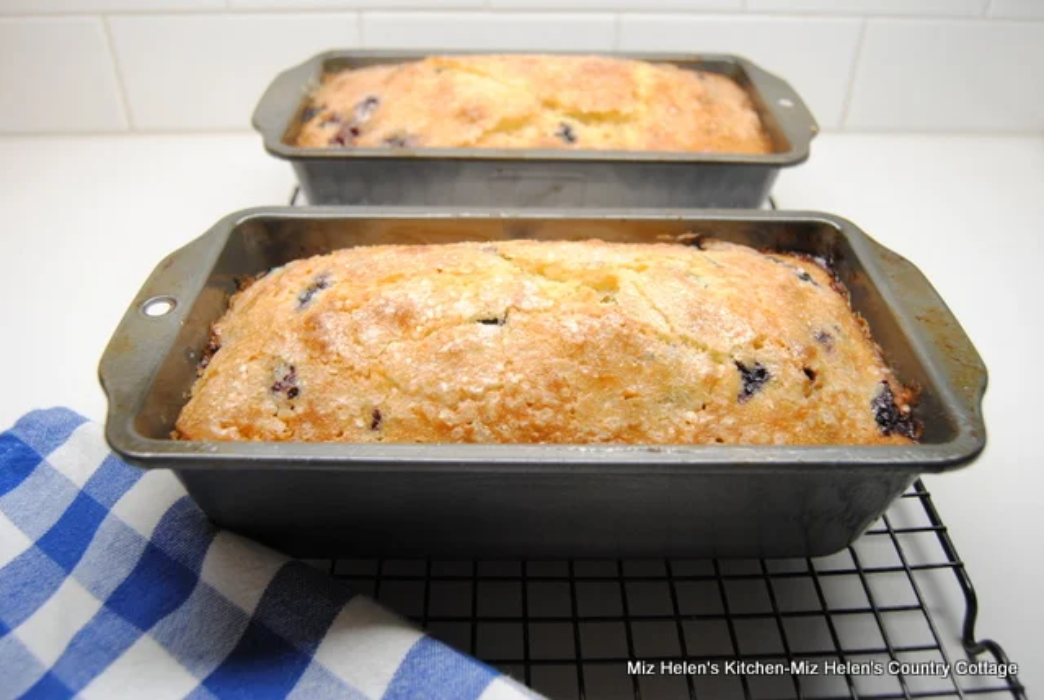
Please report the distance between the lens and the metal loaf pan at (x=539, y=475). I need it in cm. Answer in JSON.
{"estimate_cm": 32.7}
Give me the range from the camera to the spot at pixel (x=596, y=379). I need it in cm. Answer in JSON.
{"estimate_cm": 36.9}
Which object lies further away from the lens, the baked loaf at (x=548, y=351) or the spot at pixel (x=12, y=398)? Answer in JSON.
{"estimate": "spot at pixel (x=12, y=398)"}
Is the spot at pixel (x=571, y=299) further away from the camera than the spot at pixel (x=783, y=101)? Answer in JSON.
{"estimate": false}
